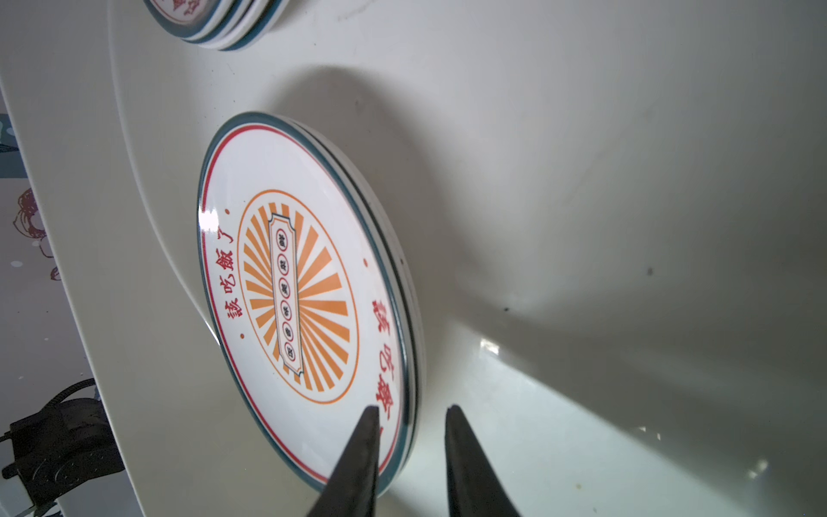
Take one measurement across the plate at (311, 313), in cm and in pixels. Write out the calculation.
Physical size ≈ 16.9 cm
Opposite edges: (218, 132), (394, 477)
Size in the image = √((394 − 218)² + (477 − 132)²) = 387 px
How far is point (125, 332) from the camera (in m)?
0.188
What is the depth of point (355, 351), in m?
0.130
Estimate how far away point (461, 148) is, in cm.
9.1
